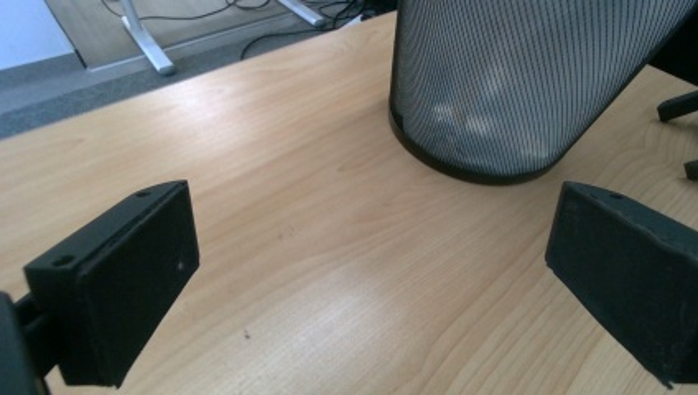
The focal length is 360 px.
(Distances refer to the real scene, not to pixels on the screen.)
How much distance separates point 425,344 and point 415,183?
0.474 ft

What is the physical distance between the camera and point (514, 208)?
32.0 cm

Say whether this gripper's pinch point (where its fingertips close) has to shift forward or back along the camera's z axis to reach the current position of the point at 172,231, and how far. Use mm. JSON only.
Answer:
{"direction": "back", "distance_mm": 29}

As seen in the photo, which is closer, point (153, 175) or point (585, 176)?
point (153, 175)

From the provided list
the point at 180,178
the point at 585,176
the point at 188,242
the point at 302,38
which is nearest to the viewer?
the point at 188,242

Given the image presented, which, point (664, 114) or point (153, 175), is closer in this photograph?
point (153, 175)

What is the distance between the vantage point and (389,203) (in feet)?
1.031

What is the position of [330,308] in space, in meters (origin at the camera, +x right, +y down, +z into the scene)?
(-0.014, 0.078, 0.253)

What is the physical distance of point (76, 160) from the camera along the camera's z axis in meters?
0.323

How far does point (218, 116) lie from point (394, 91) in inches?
7.21

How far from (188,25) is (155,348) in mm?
1901

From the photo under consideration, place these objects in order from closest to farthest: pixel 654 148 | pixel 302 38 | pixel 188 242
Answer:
pixel 188 242
pixel 654 148
pixel 302 38

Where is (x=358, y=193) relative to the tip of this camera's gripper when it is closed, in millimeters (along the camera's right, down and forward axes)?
(-2, -6, 208)

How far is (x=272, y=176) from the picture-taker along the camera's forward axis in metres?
0.325

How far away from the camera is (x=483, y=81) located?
0.260 m

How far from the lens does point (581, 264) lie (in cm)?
8.4

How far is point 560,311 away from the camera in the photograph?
0.859ft

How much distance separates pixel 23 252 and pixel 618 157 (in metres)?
0.542

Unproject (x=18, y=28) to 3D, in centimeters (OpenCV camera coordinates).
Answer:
(-122.7, -62.8, 132.4)

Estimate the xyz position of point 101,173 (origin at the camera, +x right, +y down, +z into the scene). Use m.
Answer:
(-0.220, -0.021, 0.315)

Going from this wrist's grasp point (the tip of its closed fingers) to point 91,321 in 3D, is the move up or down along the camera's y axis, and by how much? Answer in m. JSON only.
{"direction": "down", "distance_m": 0.019}

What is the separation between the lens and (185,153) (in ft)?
1.103

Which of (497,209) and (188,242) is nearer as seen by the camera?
(188,242)

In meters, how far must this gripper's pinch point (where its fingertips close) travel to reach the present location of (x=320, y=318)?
0.162

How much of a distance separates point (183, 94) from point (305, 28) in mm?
1579

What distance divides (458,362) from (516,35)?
0.217 meters

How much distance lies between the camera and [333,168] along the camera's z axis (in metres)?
0.336
